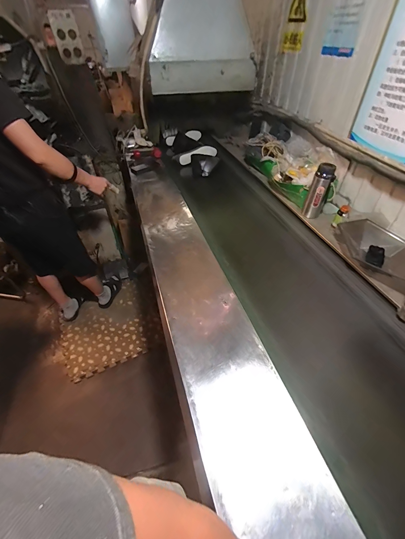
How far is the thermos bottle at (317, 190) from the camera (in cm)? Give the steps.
Edges: (330, 163), (307, 218)
Actual size ≈ 25.8 cm
Size in pixels = √((330 - 307)² + (218 - 163)²) = 60 px
Focal length ≈ 250 px
Distance from the camera = focal length · actual size / size in pixels = 250 · 25.8 / 60 = 107.5 cm
